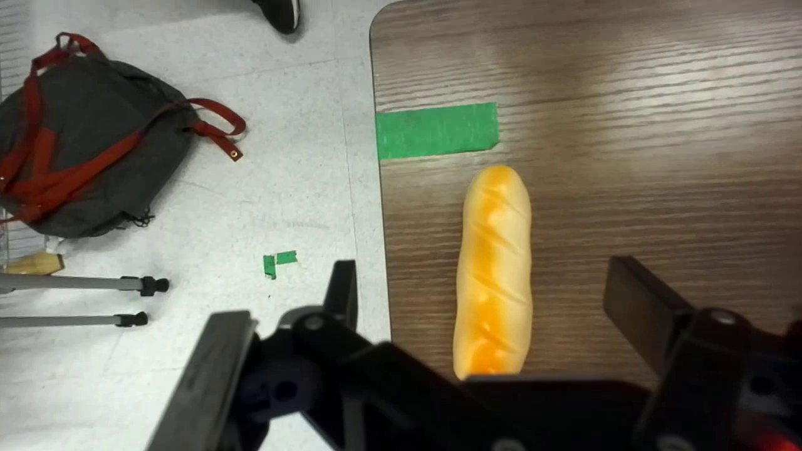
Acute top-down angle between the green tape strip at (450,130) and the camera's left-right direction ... 4°
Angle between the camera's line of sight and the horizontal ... 83°
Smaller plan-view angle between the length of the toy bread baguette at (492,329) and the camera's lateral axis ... 87°
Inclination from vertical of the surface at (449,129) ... 89°
